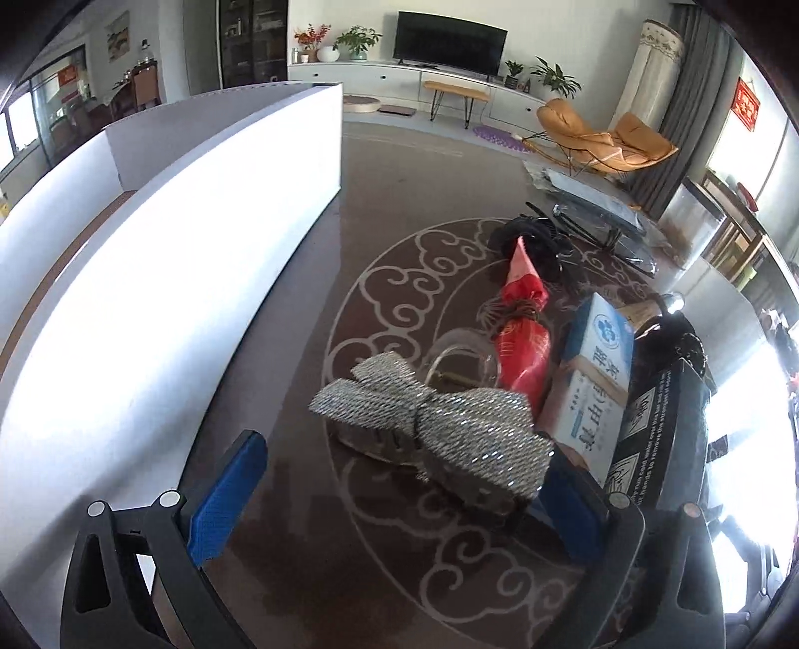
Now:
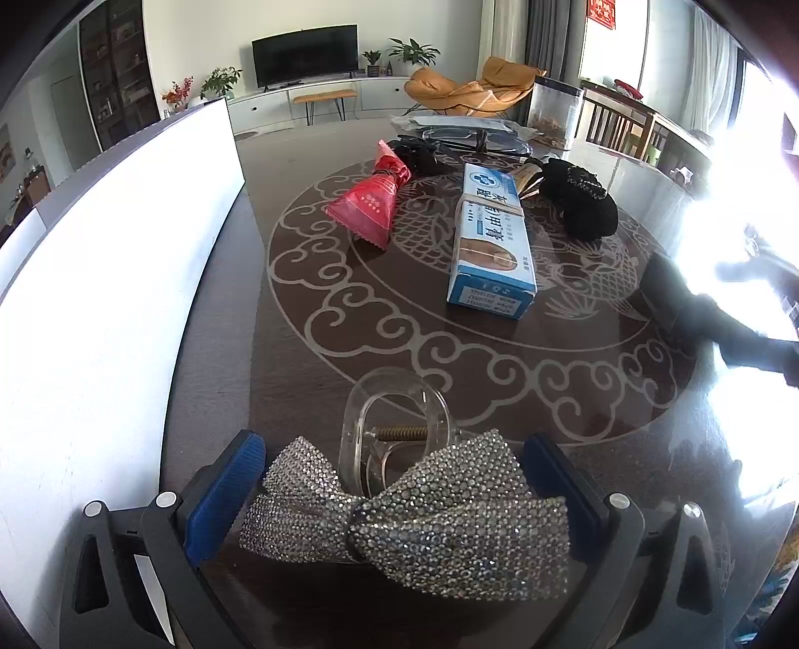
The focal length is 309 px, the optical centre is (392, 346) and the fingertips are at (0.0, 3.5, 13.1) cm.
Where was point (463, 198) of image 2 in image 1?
[577, 363]
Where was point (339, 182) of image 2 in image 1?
[446, 245]
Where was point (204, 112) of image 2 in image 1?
[321, 96]
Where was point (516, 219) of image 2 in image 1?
[615, 412]
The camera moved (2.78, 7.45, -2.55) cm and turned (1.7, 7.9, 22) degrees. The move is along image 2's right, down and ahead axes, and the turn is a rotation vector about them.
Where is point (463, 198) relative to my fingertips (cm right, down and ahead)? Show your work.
In image 1: (577, 363)
Lens distortion: too large to triangulate
Depth by eye ≈ 17.5 cm
Right of the camera ≈ 4.5 cm
Down from the camera ≈ -9.4 cm
Offset = (right, down, depth) - fingertips = (4.5, -9.4, 17.5) - (0.0, 3.5, 13.1) = (4.5, -12.9, 4.4) cm
Between the fingers? no
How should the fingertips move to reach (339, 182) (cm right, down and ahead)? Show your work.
In image 1: (446, 245)
Lens distortion: too large to triangulate
Depth by eye ≈ 24.5 cm
Right of the camera ≈ -4.7 cm
Down from the camera ≈ -14.6 cm
Offset = (right, down, depth) - fingertips = (-4.7, -14.6, 24.5) - (0.0, 3.5, 13.1) = (-4.7, -18.1, 11.4) cm
Between the fingers? no
